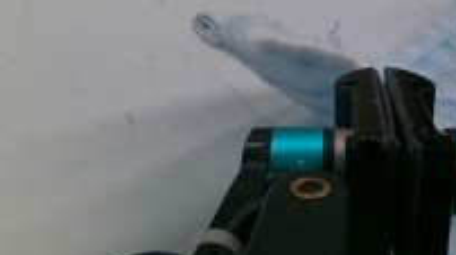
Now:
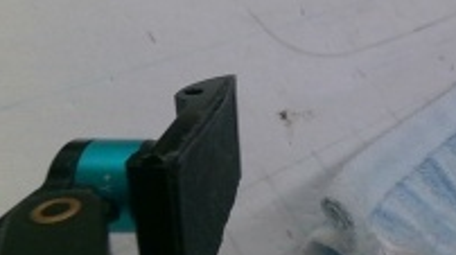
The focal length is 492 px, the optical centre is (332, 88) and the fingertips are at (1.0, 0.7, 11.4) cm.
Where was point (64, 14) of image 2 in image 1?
[41, 97]
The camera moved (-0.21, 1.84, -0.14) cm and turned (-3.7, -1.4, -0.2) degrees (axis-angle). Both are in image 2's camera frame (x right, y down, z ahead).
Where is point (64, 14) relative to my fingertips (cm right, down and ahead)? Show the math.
In image 1: (41, 97)
Lens distortion: small
Corrected for the turn = (41, 97) rotated by (3.7, 1.4, 0.2) degrees = (57, 64)
Shift in y = 64 - 14 = 50 px
Pixels from centre = 64 - 88 = -24 px
Depth = (focal length * move down - pixels from centre * move ahead) / shift = (492 * 1.84 - (-24) * (-0.14)) / 50 = (905.28 - 3.36) / 50 = 901.92 / 50 = 18.0 cm
Right of the camera = (x - centre x) * depth / focal length = (64 - 332) * 18.0 / 492 = -9.8 cm
Down from the camera = (y - centre y) * depth / focal length = (14 - 88) * 18.0 / 492 = -2.7 cm
Offset = (right, down, depth) - fingertips = (-9.8, -2.7, 18.0) - (1.0, 0.7, 11.4) = (-10.8, -3.4, 6.6) cm
If I closed now, would that point be between the fingertips? no
